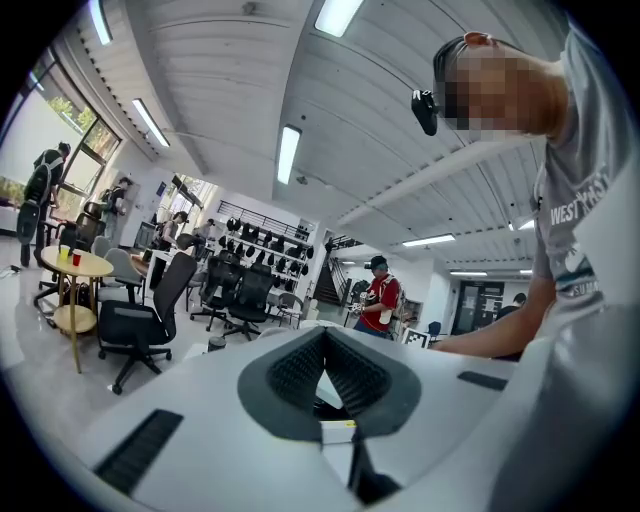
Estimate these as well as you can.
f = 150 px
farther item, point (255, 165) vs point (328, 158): Point (255, 165)
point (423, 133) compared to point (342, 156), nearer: Point (423, 133)
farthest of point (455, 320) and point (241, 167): Point (455, 320)
